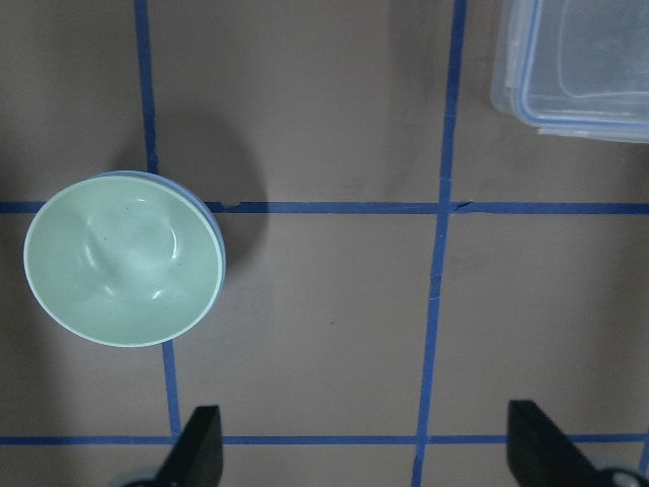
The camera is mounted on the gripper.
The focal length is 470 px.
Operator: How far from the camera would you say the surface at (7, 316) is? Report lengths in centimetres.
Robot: 43.1cm
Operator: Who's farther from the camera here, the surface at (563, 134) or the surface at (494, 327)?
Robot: The surface at (494, 327)
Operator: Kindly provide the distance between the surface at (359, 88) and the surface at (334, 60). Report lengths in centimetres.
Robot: 2.9cm
